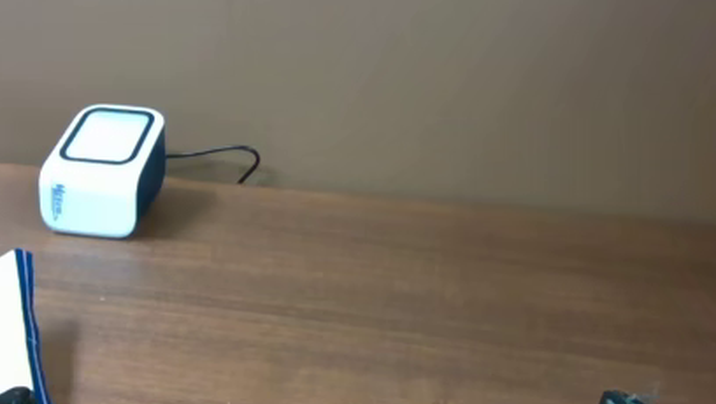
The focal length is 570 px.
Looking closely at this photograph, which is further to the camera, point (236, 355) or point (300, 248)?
point (300, 248)

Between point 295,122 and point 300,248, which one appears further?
point 295,122

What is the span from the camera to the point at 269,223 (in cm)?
54.7

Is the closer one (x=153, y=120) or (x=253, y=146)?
(x=153, y=120)

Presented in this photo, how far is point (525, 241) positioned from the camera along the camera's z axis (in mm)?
566

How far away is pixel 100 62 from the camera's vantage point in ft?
1.928

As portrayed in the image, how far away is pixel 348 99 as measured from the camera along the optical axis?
0.599m

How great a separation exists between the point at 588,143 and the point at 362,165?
9.35 inches

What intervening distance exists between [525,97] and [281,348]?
14.47 inches

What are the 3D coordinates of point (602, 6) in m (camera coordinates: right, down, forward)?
(0.230, -0.185, 0.555)

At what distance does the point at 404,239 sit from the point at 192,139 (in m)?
0.262

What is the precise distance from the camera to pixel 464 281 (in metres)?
0.488

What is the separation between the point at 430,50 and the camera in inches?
22.65

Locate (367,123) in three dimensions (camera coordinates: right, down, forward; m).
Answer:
(0.009, -0.083, 0.610)

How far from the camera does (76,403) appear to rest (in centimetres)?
32.2

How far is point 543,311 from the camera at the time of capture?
0.459 metres

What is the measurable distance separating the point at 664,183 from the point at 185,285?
50.5cm

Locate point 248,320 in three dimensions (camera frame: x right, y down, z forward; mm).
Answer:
(-81, 86, 410)

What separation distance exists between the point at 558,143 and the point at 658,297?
0.621 ft

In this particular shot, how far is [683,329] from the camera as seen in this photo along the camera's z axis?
0.456m

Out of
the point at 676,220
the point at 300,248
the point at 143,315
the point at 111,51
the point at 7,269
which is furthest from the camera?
the point at 676,220

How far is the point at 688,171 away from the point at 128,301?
56.8cm

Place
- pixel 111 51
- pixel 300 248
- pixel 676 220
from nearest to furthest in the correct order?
pixel 300 248 < pixel 111 51 < pixel 676 220
